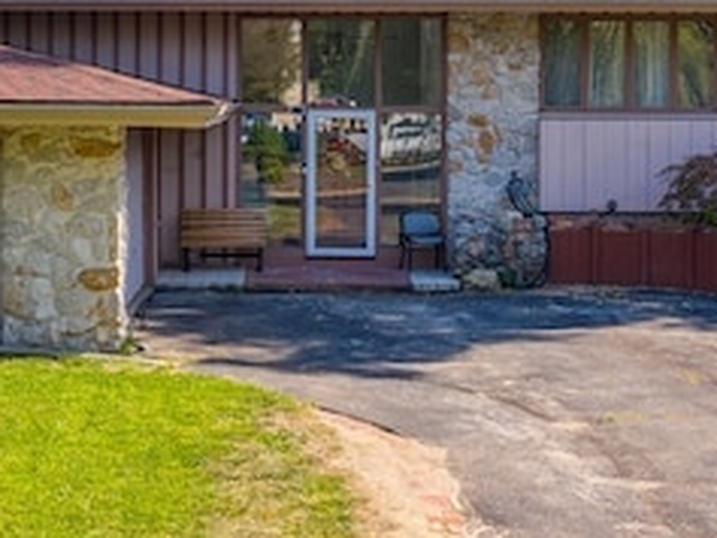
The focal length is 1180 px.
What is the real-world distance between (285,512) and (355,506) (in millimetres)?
397

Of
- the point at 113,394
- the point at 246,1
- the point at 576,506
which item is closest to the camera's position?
the point at 576,506

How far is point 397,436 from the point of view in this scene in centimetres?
817

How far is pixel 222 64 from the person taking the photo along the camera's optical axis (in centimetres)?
1499

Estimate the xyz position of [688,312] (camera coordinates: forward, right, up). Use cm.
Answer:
(1327, 345, -43)

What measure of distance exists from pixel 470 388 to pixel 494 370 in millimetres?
721

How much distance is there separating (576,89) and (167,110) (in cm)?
741

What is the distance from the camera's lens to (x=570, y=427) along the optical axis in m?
8.65

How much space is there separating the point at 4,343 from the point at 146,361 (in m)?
1.30

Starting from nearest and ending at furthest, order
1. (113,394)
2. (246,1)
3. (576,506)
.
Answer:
(576,506)
(113,394)
(246,1)

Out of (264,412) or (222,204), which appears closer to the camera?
(264,412)

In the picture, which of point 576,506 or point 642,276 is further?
point 642,276

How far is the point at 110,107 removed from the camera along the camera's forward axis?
9467mm

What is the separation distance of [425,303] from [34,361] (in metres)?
5.08

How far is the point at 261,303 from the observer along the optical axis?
13.2m

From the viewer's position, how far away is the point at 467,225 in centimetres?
1542

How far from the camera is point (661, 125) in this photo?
15.4m

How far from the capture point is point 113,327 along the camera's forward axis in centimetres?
1026

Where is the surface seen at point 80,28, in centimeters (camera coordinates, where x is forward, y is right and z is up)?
(1474, -358, 309)

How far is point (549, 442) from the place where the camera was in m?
8.25

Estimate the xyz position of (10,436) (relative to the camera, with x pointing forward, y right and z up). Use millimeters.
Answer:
(7439, -2212, -1066)

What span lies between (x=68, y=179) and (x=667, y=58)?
873 centimetres

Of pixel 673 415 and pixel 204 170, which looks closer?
pixel 673 415
